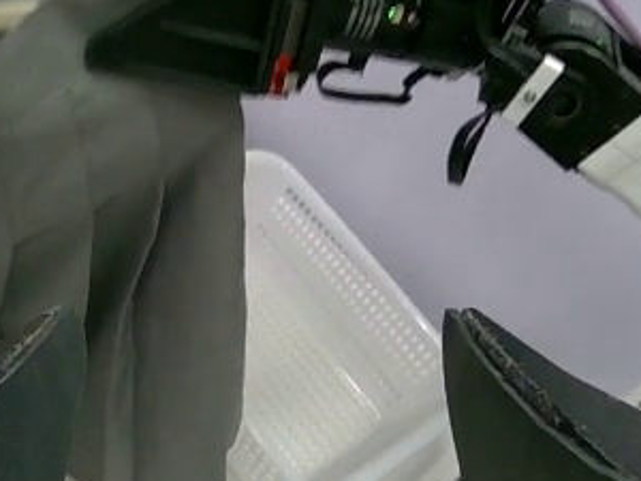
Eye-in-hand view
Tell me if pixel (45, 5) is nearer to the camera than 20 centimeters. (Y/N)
N.
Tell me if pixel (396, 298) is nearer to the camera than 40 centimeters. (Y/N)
N.
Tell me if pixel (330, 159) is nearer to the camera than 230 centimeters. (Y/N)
Y.
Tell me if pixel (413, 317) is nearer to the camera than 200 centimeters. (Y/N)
Y.
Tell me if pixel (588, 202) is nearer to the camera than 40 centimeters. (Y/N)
N.
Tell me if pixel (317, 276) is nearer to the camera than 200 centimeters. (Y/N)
Y.
